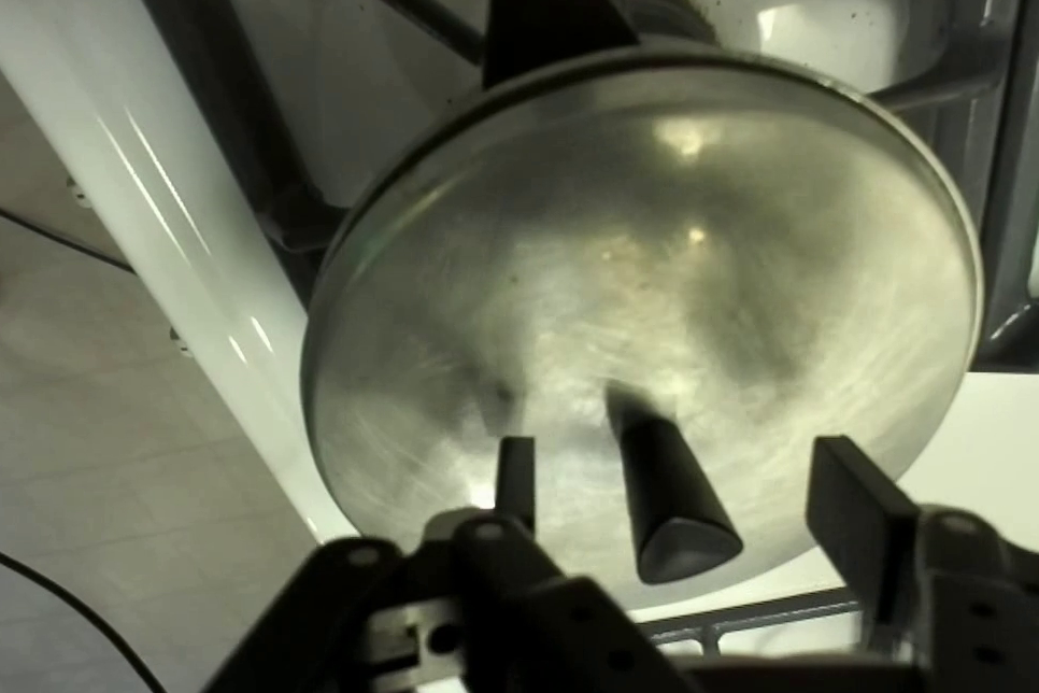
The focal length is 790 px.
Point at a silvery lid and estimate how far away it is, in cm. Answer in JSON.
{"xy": [640, 270], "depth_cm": 14.1}
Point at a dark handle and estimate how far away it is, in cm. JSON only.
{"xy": [554, 33], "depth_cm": 14.9}
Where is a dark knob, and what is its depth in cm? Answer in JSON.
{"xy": [667, 507], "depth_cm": 14.6}
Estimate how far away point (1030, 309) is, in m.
0.285
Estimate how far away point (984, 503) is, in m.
0.381
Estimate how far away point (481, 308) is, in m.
0.144
